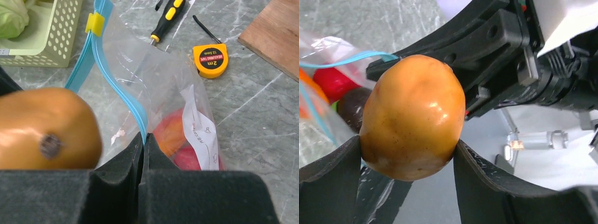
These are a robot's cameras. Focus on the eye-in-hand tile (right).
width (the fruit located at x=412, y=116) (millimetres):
61
